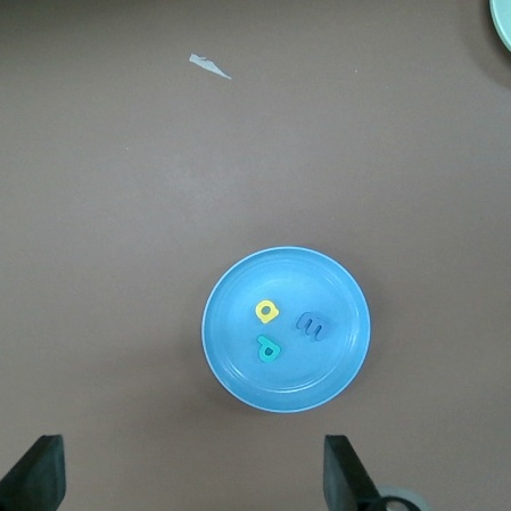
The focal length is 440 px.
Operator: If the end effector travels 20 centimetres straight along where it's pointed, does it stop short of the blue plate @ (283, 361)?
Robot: yes
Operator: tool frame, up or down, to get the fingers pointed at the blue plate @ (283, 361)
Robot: down
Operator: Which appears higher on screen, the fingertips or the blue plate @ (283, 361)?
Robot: the blue plate @ (283, 361)
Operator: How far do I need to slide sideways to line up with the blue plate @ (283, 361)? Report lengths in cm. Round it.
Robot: 8 to the right
